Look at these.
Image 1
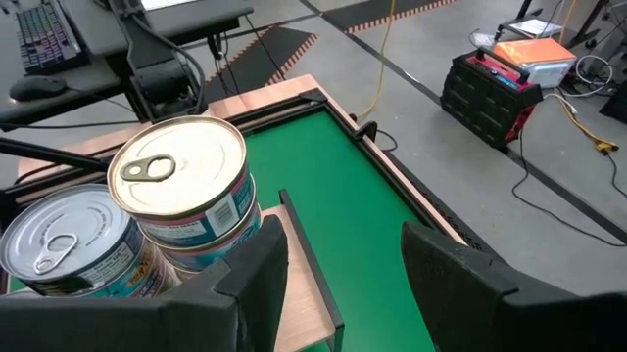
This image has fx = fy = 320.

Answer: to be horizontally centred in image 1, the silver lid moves right.
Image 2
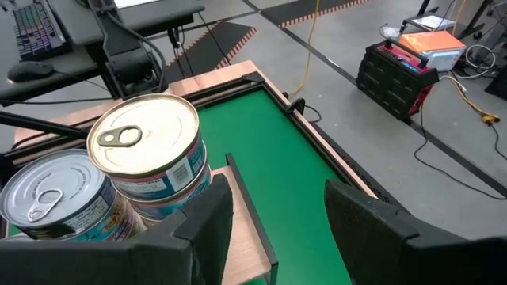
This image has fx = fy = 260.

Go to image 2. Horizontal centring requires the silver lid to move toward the right.
